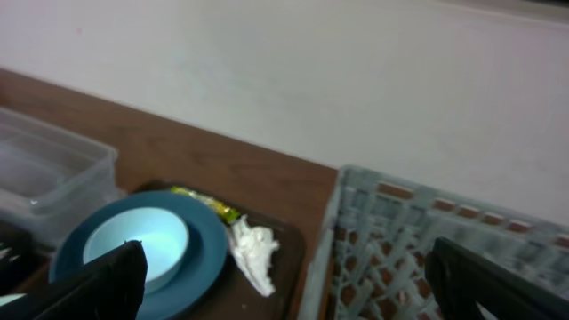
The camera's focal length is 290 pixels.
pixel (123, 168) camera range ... 55.2 centimeters.
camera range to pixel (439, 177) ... 59.2 centimeters.
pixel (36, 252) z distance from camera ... 37.9 centimeters.
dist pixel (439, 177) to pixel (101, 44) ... 81.6 centimeters.
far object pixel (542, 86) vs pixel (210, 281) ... Pixel (542, 86).
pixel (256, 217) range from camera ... 49.4 centimeters.
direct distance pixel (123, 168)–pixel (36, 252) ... 20.3 centimeters.
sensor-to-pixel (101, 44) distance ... 67.5 centimeters.
